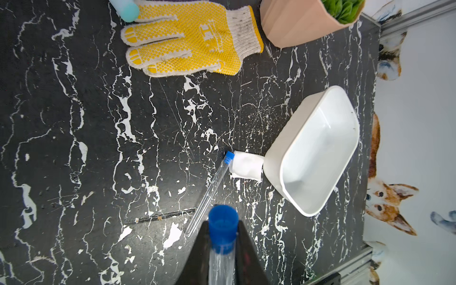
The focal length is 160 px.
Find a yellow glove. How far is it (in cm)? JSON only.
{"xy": [197, 36], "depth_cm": 25.4}
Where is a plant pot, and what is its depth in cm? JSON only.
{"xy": [296, 22], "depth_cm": 24.9}
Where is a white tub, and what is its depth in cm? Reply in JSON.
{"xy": [307, 156], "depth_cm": 39.7}
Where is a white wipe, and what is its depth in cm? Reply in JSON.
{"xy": [246, 166], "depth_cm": 31.0}
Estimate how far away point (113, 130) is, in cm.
22.6
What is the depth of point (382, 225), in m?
0.569
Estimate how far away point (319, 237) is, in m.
0.448
